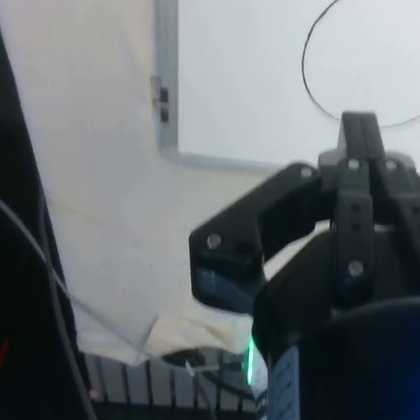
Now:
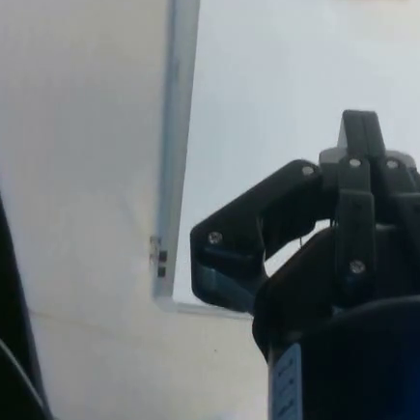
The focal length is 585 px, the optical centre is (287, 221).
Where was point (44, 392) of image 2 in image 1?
[63, 272]
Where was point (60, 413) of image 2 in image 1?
[78, 292]
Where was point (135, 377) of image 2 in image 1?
[148, 248]
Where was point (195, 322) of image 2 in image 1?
[203, 180]
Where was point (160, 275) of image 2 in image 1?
[164, 120]
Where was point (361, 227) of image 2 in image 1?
moved
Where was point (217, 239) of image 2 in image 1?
moved
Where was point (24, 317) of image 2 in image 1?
[35, 177]
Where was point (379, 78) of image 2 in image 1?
out of view
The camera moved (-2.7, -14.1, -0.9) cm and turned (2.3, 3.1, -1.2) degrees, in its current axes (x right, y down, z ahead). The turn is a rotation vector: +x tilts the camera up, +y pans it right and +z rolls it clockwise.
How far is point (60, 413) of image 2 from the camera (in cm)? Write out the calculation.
In image 1: (78, 292)
Lens distortion: small
Corrected for the turn = (78, 292) rotated by (-2.3, -3.1, 1.2) degrees = (39, 313)
Disparity in y = 313 − 413 = -100 px
Pixels from centre = 313 − 221 = 92 px
Depth = (focal length × move down − pixels from centre × move ahead) / disparity = (585 × (-14.1) − 92 × (-0.9)) / (-100) = (-8248.5 − (-82.8)) / (-100) = -8165.7 / (-100) = 81.7 cm
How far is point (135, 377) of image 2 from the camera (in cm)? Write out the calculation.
In image 1: (148, 248)
Lens distortion: small
Corrected for the turn = (148, 248) rotated by (-2.3, -3.1, 1.2) degrees = (113, 269)
Disparity in y = 269 − 377 = -108 px
Pixels from centre = 269 − 221 = 48 px
Depth = (focal length × move down − pixels from centre × move ahead) / disparity = (585 × (-14.1) − 48 × (-0.9)) / (-108) = (-8248.5 − (-43.2)) / (-108) = -8205.3 / (-108) = 76.0 cm
